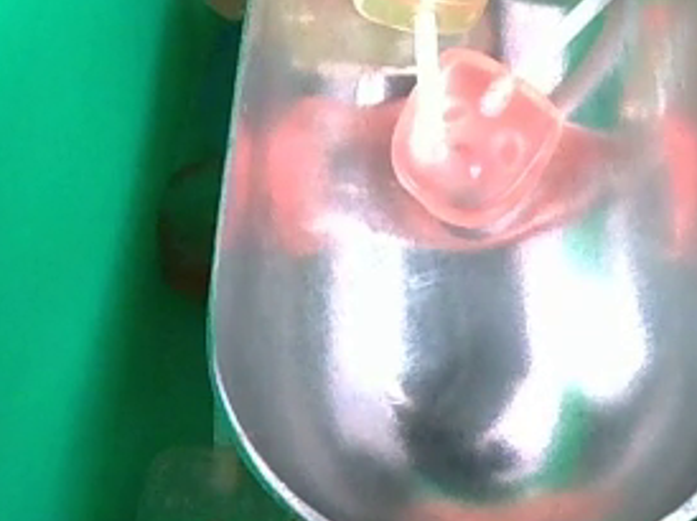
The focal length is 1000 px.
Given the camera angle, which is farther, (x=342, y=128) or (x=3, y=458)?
(x=342, y=128)

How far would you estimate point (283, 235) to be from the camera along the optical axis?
11.1 centimetres

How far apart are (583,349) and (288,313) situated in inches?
1.25

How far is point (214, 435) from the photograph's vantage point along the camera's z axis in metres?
0.143

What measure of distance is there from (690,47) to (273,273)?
0.058m

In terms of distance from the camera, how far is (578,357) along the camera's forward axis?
0.105 m

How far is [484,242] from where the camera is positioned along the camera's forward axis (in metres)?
0.115

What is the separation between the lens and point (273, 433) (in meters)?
0.100

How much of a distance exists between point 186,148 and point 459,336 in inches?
2.82

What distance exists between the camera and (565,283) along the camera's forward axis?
111 mm

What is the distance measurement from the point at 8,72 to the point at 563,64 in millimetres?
66

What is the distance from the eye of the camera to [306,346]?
0.106 metres

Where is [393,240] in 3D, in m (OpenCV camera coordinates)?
(0.005, -0.002, 0.114)

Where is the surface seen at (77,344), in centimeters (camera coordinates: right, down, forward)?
(-3.1, 1.0, 11.9)

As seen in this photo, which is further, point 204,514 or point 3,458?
point 204,514

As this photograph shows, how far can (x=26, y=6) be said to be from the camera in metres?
0.095

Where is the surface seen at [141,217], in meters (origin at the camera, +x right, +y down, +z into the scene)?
(-0.028, -0.006, 0.144)

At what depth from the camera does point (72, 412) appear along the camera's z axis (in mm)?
119

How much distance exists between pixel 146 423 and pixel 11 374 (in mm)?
44

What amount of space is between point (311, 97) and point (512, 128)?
2.4cm
